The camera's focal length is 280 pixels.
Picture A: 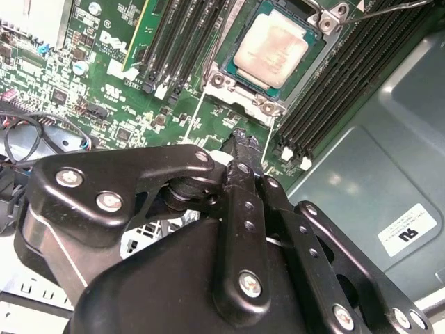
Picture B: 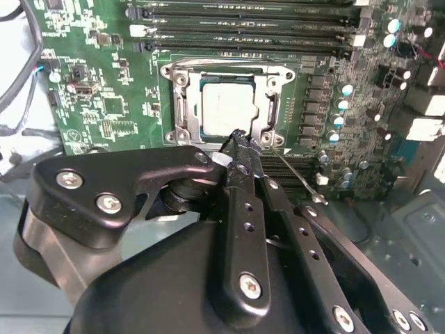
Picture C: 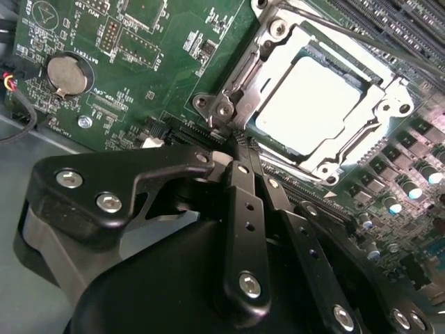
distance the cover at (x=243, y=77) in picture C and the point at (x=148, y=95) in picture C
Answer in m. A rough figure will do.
Around 0.05 m, point to point.
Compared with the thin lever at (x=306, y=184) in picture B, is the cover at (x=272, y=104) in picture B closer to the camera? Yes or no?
Yes.
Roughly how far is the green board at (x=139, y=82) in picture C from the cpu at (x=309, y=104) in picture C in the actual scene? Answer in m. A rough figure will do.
About 0.09 m, straight-line.
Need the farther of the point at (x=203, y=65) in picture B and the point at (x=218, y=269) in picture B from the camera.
the point at (x=203, y=65) in picture B
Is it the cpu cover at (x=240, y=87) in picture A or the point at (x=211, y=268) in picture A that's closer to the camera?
I'd say the point at (x=211, y=268) in picture A.
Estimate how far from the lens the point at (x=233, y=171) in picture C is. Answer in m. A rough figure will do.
The depth is 0.11 m.
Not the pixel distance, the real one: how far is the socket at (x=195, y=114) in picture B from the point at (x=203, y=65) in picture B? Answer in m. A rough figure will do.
It comes to 0.04 m.
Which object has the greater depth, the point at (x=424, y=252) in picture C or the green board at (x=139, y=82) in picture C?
The point at (x=424, y=252) in picture C.
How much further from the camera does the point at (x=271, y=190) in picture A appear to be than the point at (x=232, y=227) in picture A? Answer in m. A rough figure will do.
Roughly 0.04 m farther from the camera.
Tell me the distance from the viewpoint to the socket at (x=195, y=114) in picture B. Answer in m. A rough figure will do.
0.22 m, roughly.
